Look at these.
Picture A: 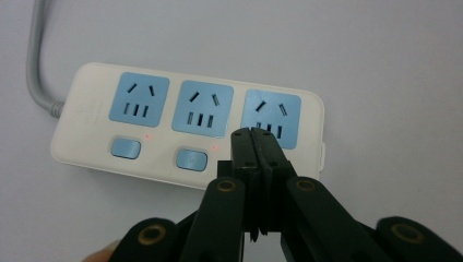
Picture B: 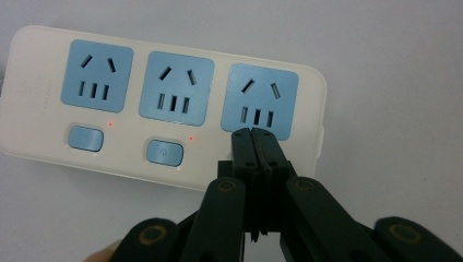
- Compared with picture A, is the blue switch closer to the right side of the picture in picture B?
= no
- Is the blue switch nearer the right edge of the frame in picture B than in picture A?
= no
